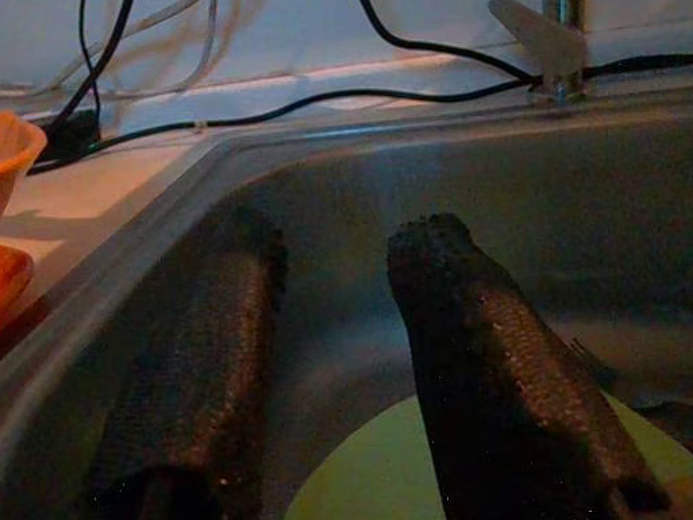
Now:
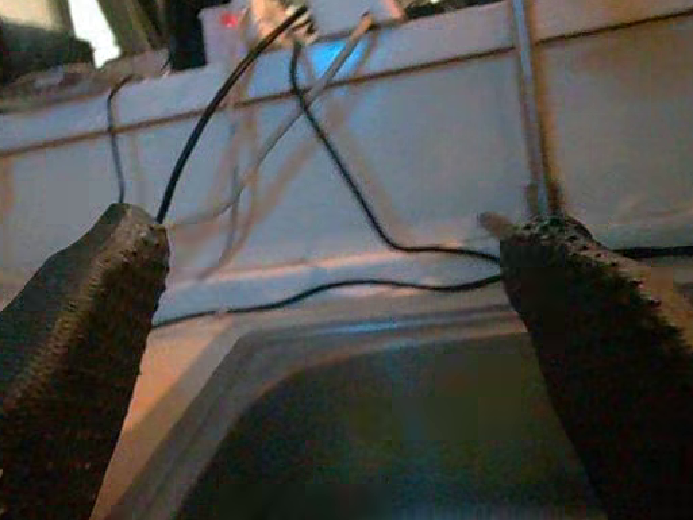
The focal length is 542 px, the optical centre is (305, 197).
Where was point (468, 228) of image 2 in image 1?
[474, 31]
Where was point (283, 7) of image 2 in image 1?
out of view
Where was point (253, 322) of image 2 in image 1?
[233, 132]
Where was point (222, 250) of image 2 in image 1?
[200, 60]
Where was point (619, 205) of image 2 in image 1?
[648, 4]
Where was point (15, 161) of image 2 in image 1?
out of view
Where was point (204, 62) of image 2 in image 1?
out of view
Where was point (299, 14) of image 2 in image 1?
out of view
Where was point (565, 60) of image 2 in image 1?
out of view
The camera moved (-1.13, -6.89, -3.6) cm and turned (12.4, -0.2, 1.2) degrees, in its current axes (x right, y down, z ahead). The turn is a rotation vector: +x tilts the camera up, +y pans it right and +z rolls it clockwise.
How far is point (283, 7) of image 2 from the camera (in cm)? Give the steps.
In image 1: out of view, so can't triangulate
Depth by eye ≈ 50.6 cm
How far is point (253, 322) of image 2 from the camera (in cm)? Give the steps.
In image 1: (233, 132)
Lens distortion: small
Corrected for the turn = (233, 132) rotated by (-12.4, 0.2, -1.2) degrees = (235, 251)
Disparity in y = 251 - 322 = -71 px
Pixels from centre = 251 - 197 = 54 px
Depth = (focal length · move down - pixels from centre · move ahead) / disparity = (542 · (-6.89) - 54 · (-3.6)) / (-71) = (-3734.38 - (-194.4)) / (-71) = -3539.98 / (-71) = 49.9 cm
